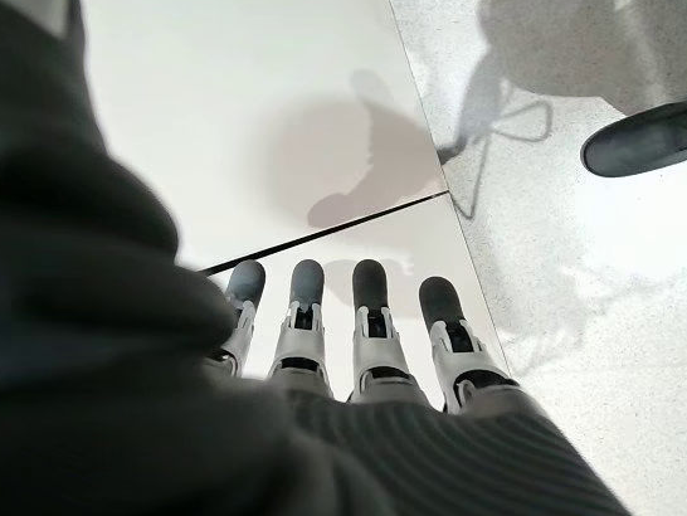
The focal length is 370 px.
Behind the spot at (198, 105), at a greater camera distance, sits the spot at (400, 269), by 0.13 metres.
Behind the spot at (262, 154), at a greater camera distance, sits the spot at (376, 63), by 0.17 metres.
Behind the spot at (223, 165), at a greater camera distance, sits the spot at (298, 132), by 0.06 metres.
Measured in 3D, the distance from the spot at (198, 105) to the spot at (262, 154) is 0.04 metres.
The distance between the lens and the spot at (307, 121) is 0.24 metres.
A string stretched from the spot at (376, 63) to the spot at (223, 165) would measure 0.25 metres.
